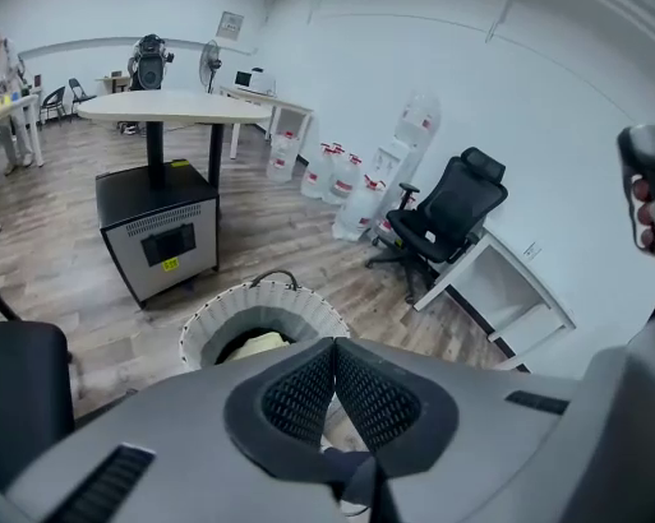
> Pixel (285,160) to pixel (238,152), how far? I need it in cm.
101.3
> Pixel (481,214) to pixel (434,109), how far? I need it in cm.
101.5
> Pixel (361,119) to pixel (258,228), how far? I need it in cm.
178.7
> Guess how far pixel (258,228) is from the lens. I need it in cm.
146.3
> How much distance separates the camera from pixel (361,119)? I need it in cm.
190.7
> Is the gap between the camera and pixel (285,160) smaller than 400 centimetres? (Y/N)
Y
